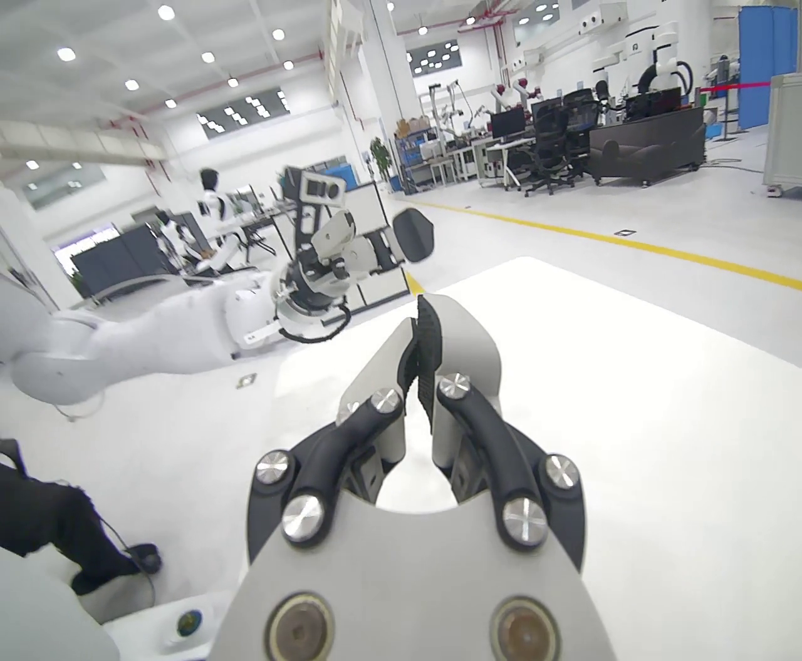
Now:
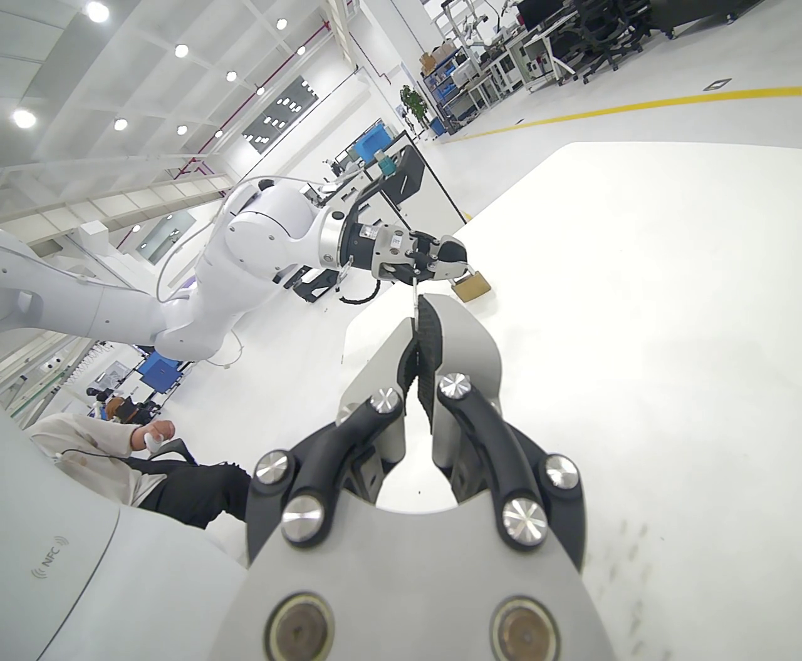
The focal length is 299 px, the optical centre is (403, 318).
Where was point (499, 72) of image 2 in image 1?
[460, 160]
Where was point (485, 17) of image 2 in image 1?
[461, 112]
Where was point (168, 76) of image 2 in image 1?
[142, 30]
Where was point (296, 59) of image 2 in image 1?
[281, 70]
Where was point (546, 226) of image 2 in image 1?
[502, 323]
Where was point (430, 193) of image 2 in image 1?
hidden
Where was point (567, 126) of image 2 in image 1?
[501, 225]
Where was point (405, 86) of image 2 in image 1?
[376, 138]
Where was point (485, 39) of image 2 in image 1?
[456, 129]
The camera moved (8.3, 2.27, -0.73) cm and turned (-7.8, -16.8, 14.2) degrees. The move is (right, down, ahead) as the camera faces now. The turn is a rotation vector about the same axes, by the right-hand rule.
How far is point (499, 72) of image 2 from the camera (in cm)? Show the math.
Match in image 1: (460, 160)
Lens distortion: too large to triangulate
Estimated depth ≈ 493.6 cm
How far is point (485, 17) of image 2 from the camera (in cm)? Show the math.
Match in image 1: (461, 112)
Lens distortion: too large to triangulate
Estimated depth ≈ 476.5 cm
